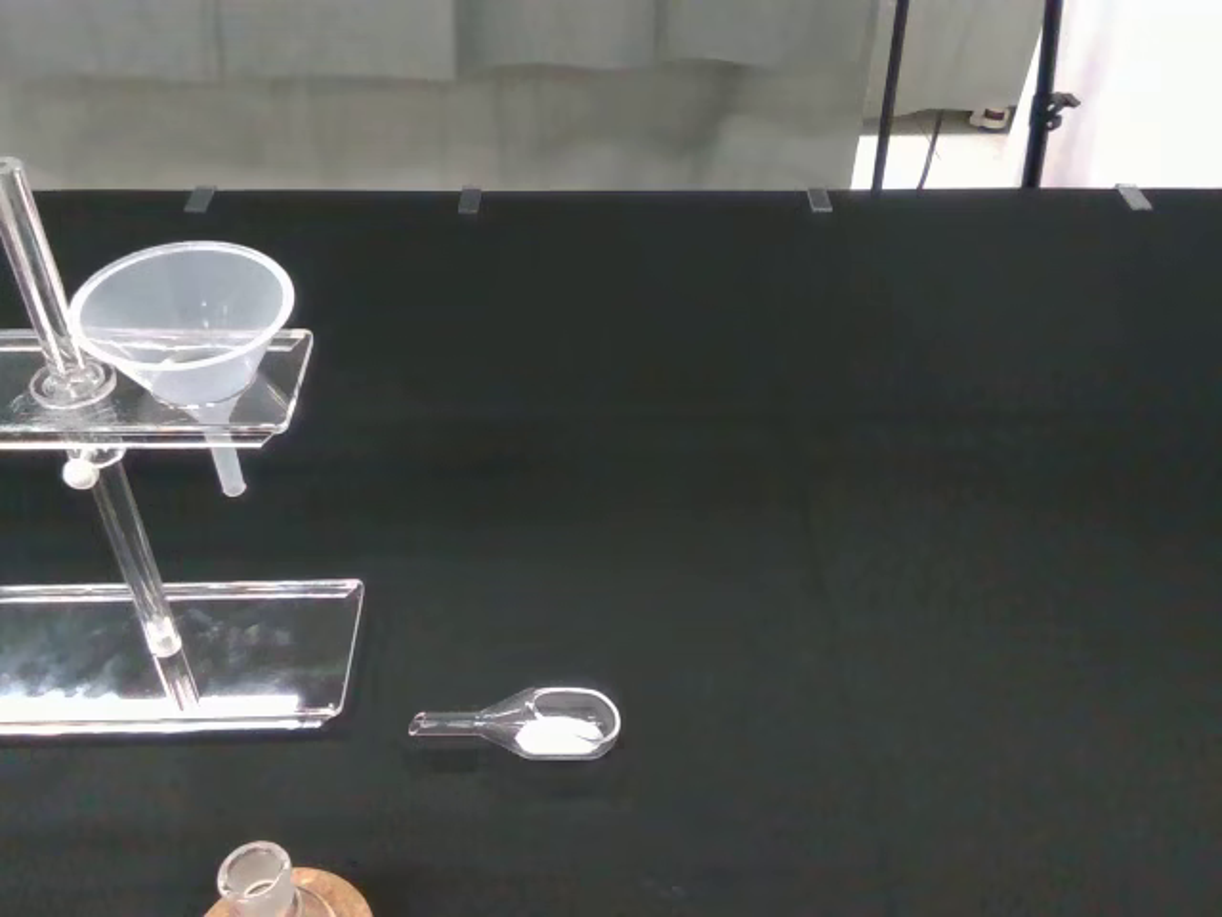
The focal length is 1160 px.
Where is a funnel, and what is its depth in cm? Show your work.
Location: (184, 316)
Edges: (136, 380), (223, 243)
Size in pixels = √((223 − 136)² + (380 − 243)²) = 162 px
Physical size ≈ 7.1 cm
Depth = focal length × physical size ÷ size in pixels = 1160 × 7.1 ÷ 162 = 50.8 cm
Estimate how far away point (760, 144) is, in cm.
142.2
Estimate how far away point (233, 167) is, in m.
1.414
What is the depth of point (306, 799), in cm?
56.8
